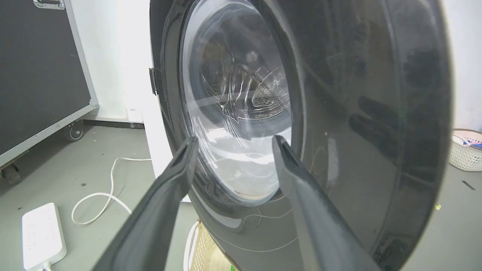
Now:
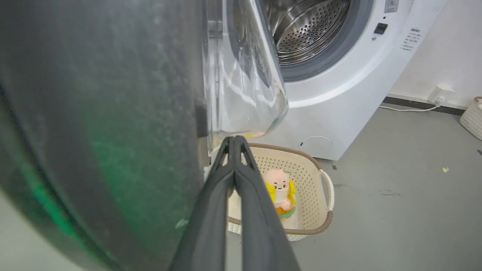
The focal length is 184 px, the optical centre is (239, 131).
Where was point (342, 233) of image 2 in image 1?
out of view
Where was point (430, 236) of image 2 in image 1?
out of view
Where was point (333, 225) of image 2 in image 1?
out of view
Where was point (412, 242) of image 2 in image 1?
out of view
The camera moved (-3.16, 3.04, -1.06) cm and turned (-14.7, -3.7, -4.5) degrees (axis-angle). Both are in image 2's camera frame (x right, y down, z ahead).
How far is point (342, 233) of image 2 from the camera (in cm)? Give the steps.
Match in image 1: out of view, so can't triangulate
Estimated depth ≈ 53.2 cm
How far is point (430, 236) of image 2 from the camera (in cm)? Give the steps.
Match in image 1: out of view, so can't triangulate
Estimated depth ≈ 53.4 cm
